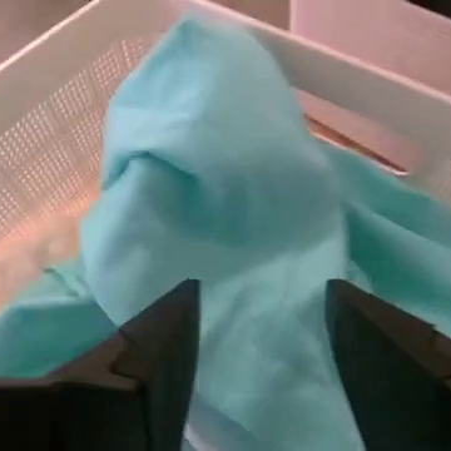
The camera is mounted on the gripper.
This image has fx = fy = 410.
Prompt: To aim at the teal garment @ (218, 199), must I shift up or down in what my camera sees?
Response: Up

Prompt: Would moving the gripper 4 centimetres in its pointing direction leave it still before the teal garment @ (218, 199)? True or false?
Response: True

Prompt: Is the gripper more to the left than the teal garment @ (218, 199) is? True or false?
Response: False

